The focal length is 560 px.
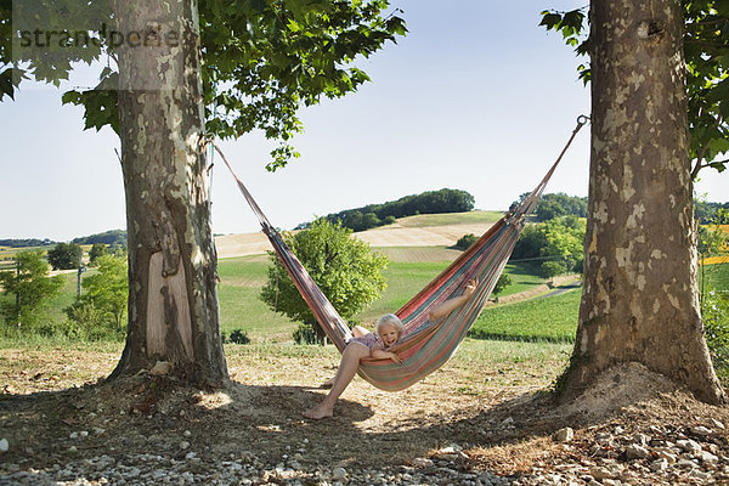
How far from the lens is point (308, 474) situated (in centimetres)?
222

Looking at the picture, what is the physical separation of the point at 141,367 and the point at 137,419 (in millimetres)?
372

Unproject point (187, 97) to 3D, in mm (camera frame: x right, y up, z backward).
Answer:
(-1021, 839, -3240)

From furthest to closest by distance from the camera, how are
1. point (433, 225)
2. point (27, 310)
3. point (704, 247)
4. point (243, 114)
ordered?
point (433, 225) > point (27, 310) > point (243, 114) > point (704, 247)

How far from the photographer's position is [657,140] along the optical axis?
9.46ft

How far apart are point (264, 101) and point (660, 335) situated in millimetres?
5531

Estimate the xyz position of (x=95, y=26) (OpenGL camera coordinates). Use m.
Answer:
(-1.95, 1.57, -4.05)

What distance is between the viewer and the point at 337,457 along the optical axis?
248 cm

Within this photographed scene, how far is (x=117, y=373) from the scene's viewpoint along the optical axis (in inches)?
123

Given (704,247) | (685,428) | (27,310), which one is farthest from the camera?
(27,310)

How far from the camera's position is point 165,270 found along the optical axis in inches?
122

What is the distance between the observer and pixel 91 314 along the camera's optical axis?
13.1 meters

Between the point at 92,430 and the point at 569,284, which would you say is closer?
the point at 92,430

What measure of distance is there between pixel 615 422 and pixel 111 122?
11.3 ft

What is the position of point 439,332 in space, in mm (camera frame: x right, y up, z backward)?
(425, -508, -3193)

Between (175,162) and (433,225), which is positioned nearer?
(175,162)

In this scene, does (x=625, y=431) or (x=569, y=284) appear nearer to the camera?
(x=625, y=431)

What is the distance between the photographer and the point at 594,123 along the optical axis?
3092 mm

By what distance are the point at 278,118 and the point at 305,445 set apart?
536 centimetres

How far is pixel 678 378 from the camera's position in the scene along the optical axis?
110 inches

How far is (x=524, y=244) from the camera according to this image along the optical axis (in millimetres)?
26328

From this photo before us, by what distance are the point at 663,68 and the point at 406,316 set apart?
2.04m

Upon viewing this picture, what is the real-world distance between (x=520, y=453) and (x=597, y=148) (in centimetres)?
166
